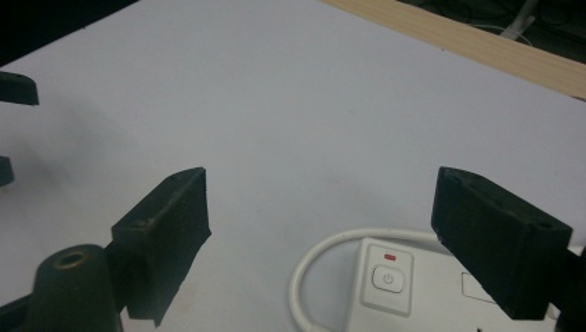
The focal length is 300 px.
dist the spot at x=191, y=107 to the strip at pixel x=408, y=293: 25.8 centimetres.
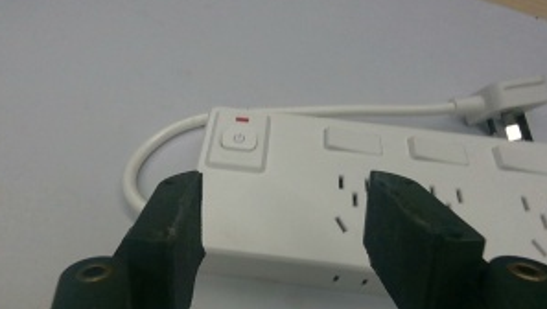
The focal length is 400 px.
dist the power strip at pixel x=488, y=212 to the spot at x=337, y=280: 7.8 centimetres.
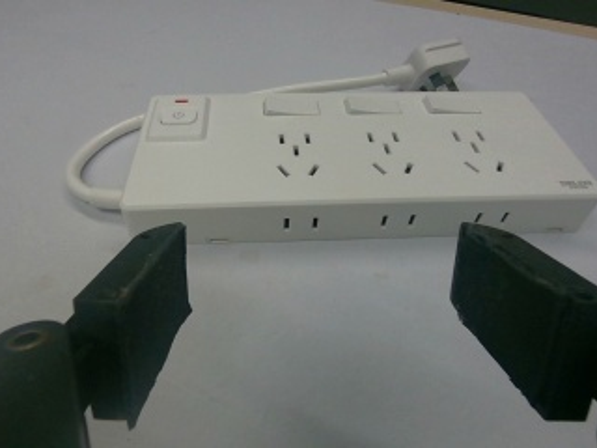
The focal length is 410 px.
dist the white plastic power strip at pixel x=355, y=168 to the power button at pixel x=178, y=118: 9.1 centimetres.
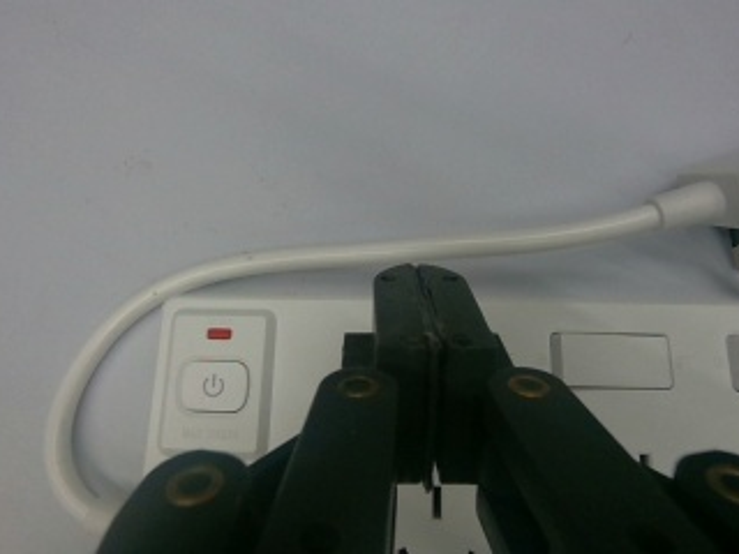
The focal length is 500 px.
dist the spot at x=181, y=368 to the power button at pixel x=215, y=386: 1.1 centimetres.
